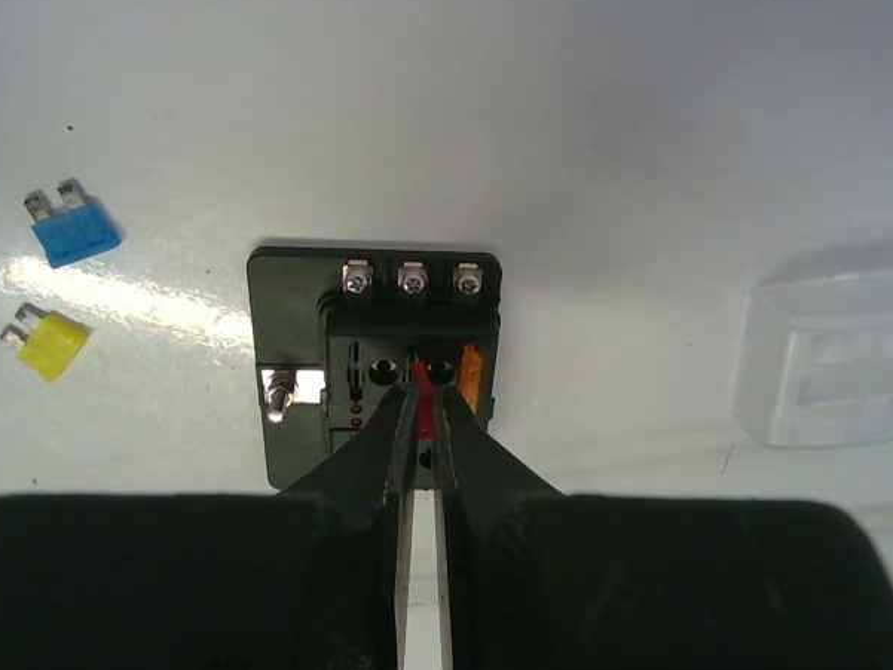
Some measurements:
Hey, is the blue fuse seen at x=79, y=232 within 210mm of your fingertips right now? Yes
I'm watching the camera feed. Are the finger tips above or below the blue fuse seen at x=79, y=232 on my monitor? In the frame, the finger tips are below the blue fuse seen at x=79, y=232.
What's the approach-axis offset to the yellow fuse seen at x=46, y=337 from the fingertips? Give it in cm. That'd be 2.2cm.
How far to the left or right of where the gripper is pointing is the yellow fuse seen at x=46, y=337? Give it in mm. Something like 106mm to the left.
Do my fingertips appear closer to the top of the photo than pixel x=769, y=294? No.
